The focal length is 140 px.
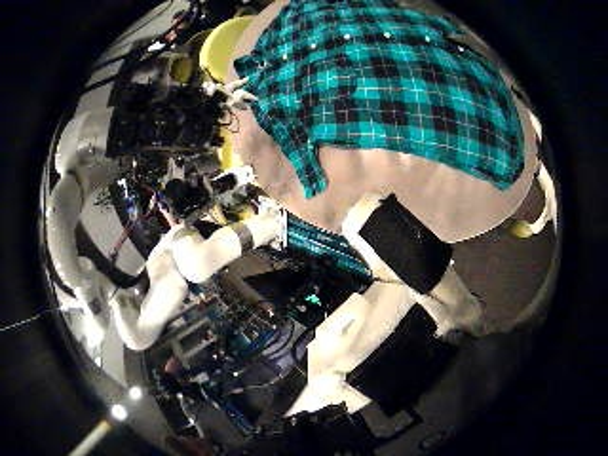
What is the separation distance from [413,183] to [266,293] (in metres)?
0.407

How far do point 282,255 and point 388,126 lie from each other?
0.496 metres

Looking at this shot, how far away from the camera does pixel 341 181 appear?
26.5 centimetres

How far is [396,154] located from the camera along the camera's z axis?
0.625 feet

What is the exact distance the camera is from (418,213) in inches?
7.78

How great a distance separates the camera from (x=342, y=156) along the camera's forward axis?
0.803ft

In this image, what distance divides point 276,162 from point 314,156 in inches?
4.73

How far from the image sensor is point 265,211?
48.9 cm

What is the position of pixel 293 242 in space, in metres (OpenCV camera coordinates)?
(-0.021, 0.062, 0.495)

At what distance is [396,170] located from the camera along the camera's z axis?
199mm

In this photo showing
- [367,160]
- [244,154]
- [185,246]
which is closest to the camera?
[367,160]

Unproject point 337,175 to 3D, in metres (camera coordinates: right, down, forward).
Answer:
(0.073, -0.094, 0.265)

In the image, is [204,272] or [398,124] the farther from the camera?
[204,272]

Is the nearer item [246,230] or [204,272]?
[204,272]

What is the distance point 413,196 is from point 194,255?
45.7 centimetres

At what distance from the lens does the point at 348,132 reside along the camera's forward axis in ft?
0.708

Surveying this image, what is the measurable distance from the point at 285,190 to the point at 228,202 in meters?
1.263

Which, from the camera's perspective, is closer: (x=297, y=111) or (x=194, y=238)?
(x=297, y=111)

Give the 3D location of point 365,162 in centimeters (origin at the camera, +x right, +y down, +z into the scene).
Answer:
(11.5, -10.8, 22.5)

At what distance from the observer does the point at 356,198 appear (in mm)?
258

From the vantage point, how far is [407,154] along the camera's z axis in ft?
0.590

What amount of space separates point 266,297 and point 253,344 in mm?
438

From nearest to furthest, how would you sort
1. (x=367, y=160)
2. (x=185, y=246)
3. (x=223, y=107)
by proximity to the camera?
(x=223, y=107) < (x=367, y=160) < (x=185, y=246)
